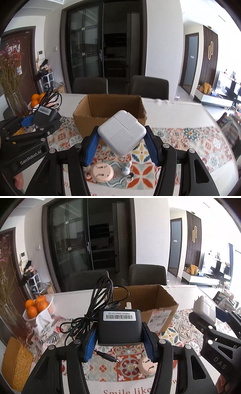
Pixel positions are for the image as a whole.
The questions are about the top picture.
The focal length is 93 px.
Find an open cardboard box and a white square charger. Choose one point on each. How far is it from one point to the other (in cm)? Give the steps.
Open cardboard box: pixel (108, 111), depth ≈ 43.0 cm
White square charger: pixel (122, 134), depth ≈ 9.6 cm
Difference in the image plane ≈ 6.3 cm
Depth difference = 43.0 − 9.6 = 33.4 cm
Straight-line distance = √(difference in the image plane² + depth difference²) = √(6.3² + 33.4²) = 34.0 cm
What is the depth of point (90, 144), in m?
0.079
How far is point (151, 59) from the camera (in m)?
1.239
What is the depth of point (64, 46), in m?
1.291
